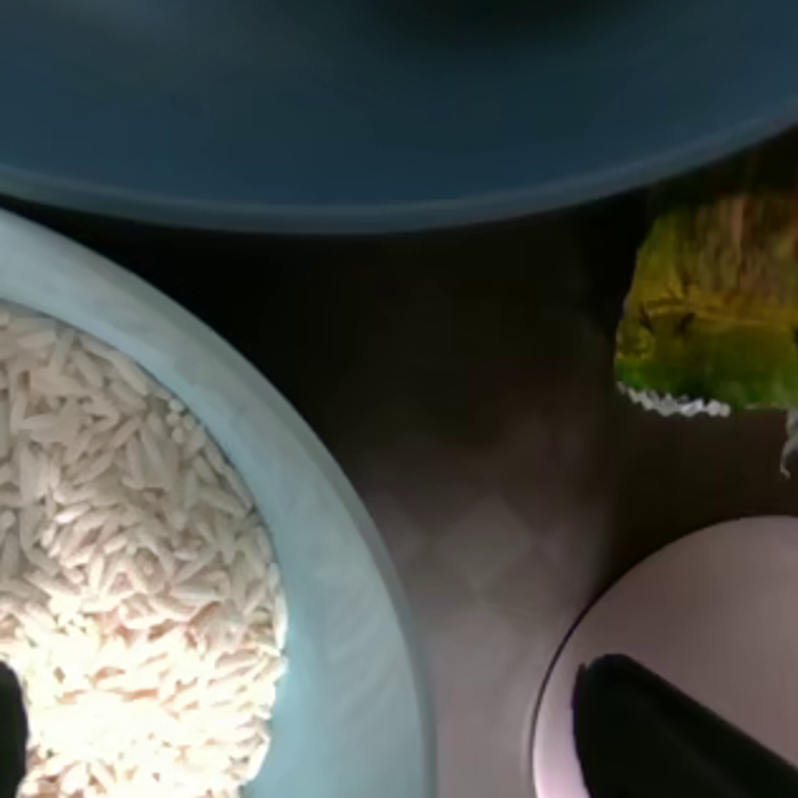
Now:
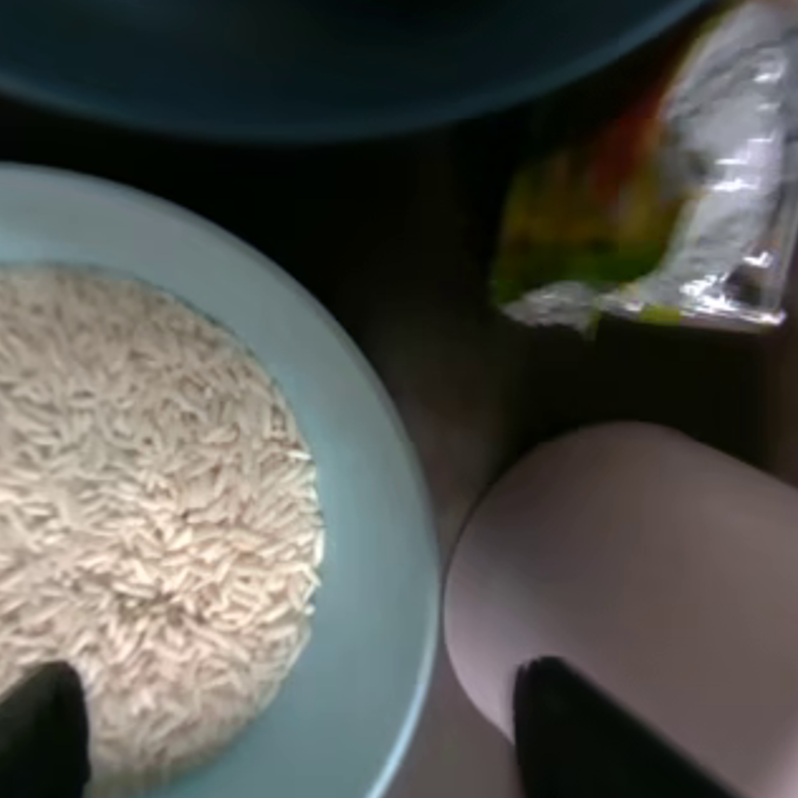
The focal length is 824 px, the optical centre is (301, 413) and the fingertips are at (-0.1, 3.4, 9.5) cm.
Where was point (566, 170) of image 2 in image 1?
[744, 224]
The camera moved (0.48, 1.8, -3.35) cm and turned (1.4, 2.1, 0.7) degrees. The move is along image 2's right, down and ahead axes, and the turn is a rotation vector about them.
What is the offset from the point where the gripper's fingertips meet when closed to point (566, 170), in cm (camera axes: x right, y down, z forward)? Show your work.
In image 1: (744, 224)
Lens distortion: small
Without the rotation = (744, 224) rotated by (-1.4, -2.1, -0.7) degrees = (701, 243)
Shift in x = 701 - 566 = 135 px
Pixels from centre = 701 - 301 = 400 px
Depth = (focal length · move right - pixels from centre · move ahead) / shift = (824 · 0.48 - 400 · (-3.35)) / 135 = (395.52 - (-1340)) / 135 = 1735.52 / 135 = 12.9 cm
Right of the camera = (x - centre x) · depth / focal length = (566 - 301) · 12.9 / 824 = 4.1 cm
Down from the camera = (y - centre y) · depth / focal length = (170 - 413) · 12.9 / 824 = -3.8 cm
Offset = (right, down, depth) - fingertips = (4.1, -3.8, 12.9) - (-0.1, 3.4, 9.5) = (4.2, -7.2, 3.4) cm
Is that point where the fingertips would close? no
